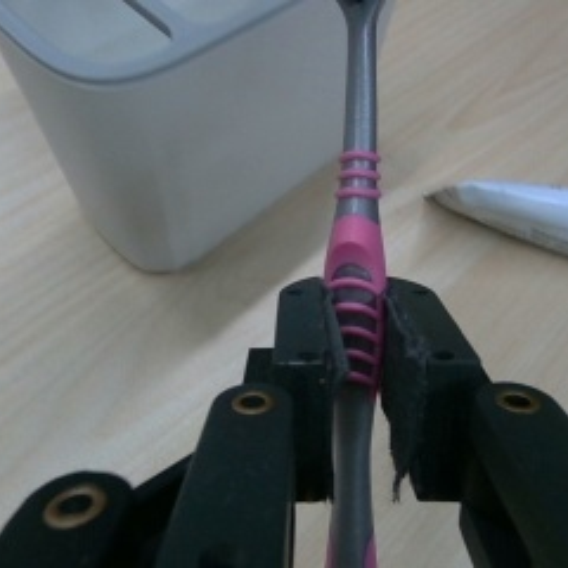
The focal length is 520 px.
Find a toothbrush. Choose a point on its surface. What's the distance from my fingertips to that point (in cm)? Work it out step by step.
Where the fingertips would meet: at (356, 318), depth ~ 11.4 cm
Toothbrush: at (356, 256), depth ~ 10.0 cm
Ahead = object depth - fingertip depth = 10.0 - 11.4 = -1.4 cm
Right of the fingertips ~ -0.1 cm
Down from the fingertips ~ -1.3 cm
Distance = sqrt(ahead**2 + right**2 + down**2) = sqrt((-1.4)**2 + (-0.1)**2 + (-1.3)**2) = 1.9 cm
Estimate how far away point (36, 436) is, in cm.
19.5
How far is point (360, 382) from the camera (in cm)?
9.6
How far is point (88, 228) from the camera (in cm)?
24.2
